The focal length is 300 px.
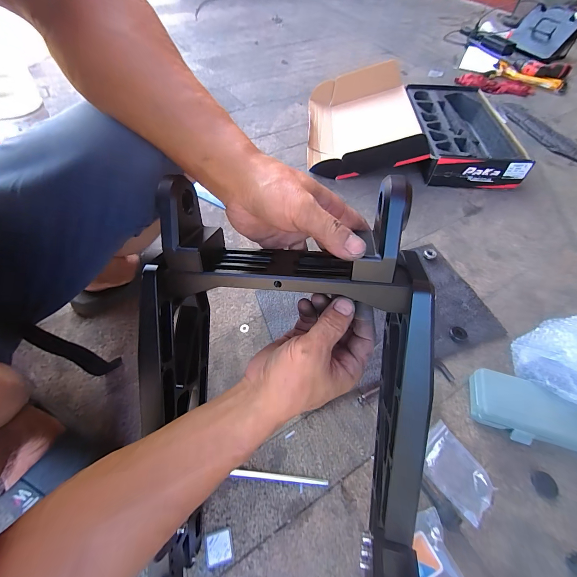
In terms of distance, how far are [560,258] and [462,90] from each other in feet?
2.239

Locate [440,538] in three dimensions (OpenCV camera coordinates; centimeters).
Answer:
(20.1, 33.0, 39.5)

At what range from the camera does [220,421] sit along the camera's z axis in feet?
0.763

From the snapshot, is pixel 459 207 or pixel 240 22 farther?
pixel 240 22

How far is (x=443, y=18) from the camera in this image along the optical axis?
5.427 feet

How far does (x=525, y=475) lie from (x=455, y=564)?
173 millimetres

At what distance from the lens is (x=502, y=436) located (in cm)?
47.7

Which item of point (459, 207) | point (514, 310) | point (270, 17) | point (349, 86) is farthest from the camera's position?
point (270, 17)

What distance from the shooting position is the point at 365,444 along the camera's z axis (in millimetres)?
466

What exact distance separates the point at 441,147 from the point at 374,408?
2.397 feet

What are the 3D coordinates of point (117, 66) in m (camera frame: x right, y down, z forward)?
(-0.122, -0.158, 0.212)

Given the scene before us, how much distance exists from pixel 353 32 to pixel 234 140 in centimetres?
188.5

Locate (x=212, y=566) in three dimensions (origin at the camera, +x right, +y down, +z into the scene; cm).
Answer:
(-9.7, 35.2, 37.8)

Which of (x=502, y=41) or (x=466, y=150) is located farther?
(x=502, y=41)

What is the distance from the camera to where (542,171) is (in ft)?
2.884

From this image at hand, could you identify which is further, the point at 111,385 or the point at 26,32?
the point at 26,32

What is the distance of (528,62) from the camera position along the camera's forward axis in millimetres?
1247

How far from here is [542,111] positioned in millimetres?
1094

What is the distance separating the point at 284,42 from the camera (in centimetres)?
140.5

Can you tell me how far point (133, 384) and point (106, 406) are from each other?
0.049 metres

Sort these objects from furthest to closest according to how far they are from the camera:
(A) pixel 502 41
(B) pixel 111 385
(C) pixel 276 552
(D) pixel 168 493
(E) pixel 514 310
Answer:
(A) pixel 502 41 > (E) pixel 514 310 > (B) pixel 111 385 > (C) pixel 276 552 > (D) pixel 168 493

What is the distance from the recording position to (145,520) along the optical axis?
7.97 inches

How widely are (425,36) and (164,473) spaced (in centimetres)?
210.1
